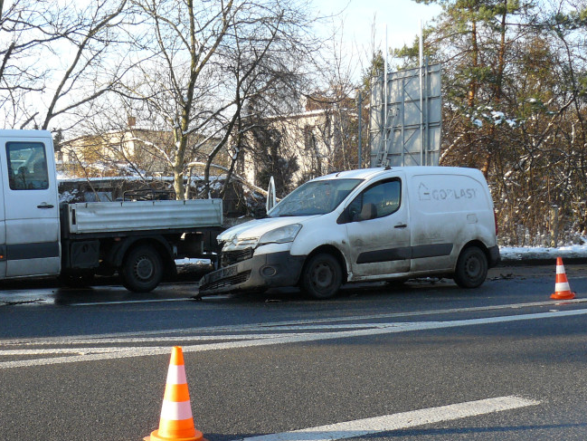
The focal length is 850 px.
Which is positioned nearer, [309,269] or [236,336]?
[236,336]

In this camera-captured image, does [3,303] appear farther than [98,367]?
Yes

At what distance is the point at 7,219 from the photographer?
11.3 meters

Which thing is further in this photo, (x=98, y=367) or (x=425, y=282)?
(x=425, y=282)

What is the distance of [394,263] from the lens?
12.2 meters

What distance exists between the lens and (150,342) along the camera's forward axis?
25.8 feet

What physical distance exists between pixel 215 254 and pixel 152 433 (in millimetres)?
8661

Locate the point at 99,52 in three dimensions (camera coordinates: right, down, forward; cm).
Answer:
(-432, -372, 1872)

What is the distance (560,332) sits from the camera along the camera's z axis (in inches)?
341

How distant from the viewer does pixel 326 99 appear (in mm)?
24576

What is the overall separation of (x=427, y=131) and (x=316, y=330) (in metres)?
13.0

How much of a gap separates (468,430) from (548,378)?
1.70 metres

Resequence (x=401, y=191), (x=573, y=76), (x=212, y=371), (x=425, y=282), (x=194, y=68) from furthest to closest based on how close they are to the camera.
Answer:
(x=573, y=76)
(x=194, y=68)
(x=425, y=282)
(x=401, y=191)
(x=212, y=371)

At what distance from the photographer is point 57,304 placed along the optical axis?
36.5 ft

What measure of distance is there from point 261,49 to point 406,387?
1584 centimetres

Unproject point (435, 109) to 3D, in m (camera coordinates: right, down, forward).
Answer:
(3.38, -2.65, 20.64)

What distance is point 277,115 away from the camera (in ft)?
72.7

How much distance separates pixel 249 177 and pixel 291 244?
16486 mm

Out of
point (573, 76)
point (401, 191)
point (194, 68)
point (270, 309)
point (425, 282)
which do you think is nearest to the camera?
point (270, 309)

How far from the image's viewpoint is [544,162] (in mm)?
27217

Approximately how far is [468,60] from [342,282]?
2557 centimetres

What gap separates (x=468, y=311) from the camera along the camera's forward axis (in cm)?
1036

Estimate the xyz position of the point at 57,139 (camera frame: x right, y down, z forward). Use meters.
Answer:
(-5.33, -1.82, 18.88)
